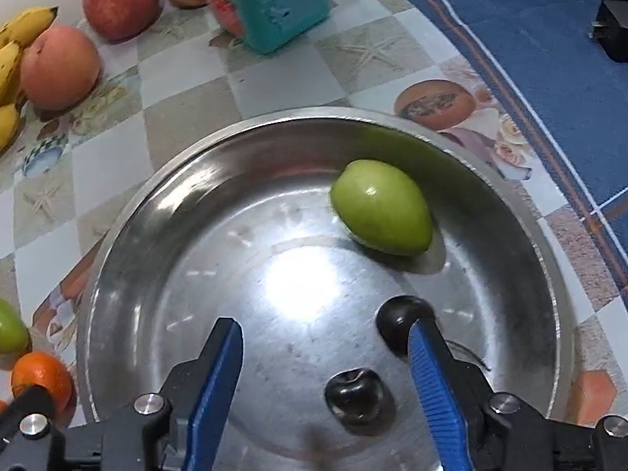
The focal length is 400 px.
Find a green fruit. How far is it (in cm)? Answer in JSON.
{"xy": [383, 208], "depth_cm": 17.5}
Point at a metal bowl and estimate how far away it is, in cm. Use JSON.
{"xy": [235, 228], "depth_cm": 21.6}
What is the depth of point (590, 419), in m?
0.15
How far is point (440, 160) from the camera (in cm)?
18.7
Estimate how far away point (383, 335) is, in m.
0.17
